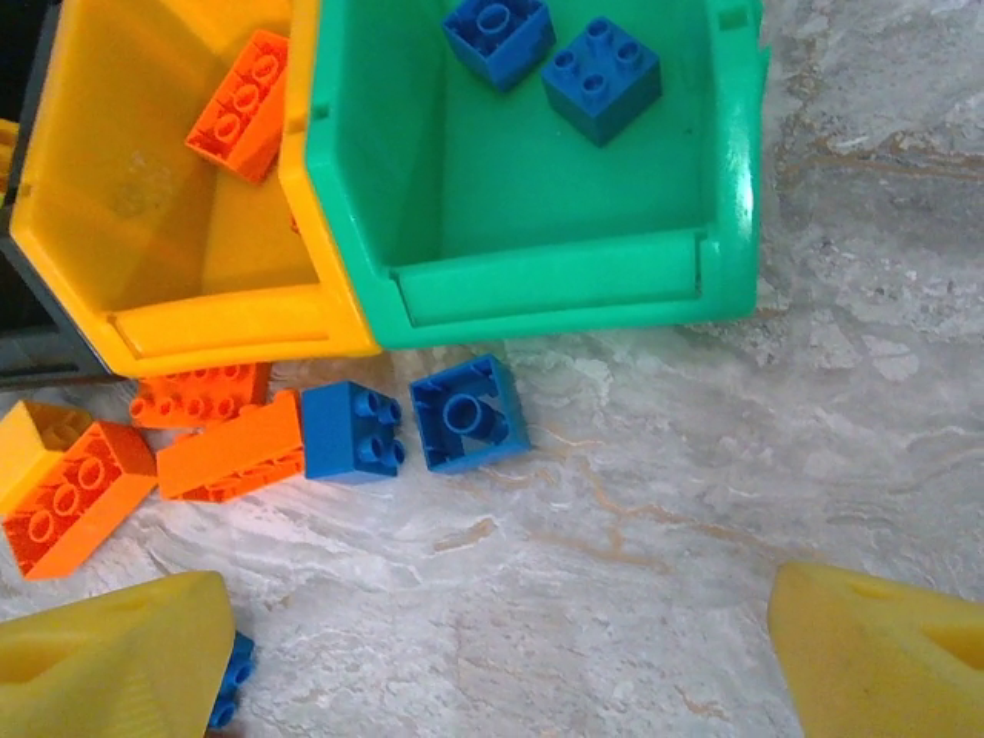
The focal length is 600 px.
Query: If the image were rotated 90 degrees counterclockwise, would the orange-red studded plastic brick at pixel <200, 398> be above or below the blue brick at pixel <603, 80>?
Result: below
Query: One person says the orange-red studded plastic brick at pixel <200, 398> is left of the blue brick at pixel <603, 80> in the camera view; another says right. Which word did the correct person use: right or left?
Result: left
